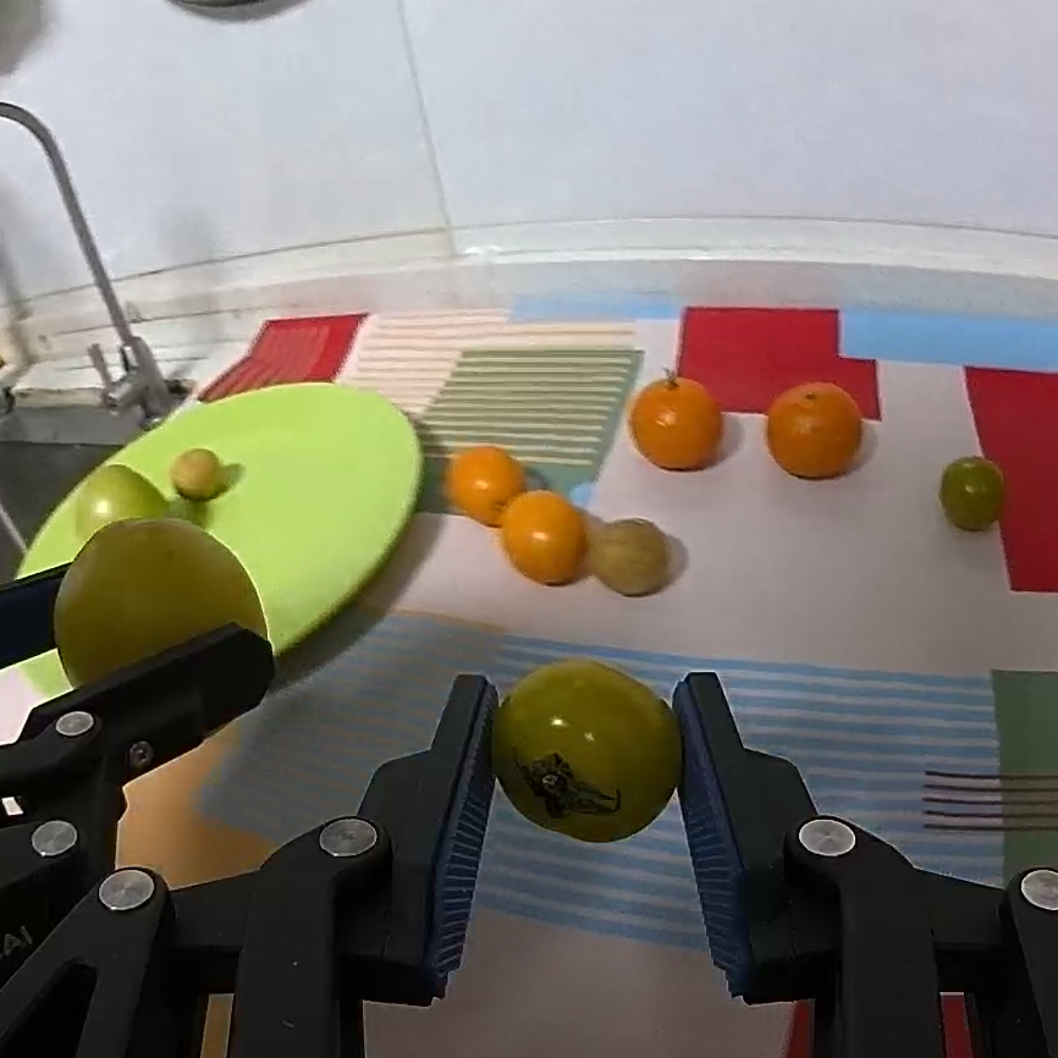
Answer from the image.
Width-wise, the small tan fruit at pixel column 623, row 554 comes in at 1.1 inches.
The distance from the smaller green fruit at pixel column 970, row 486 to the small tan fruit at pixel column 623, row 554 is 5.4 inches.
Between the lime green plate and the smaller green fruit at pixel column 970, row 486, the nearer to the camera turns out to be the smaller green fruit.
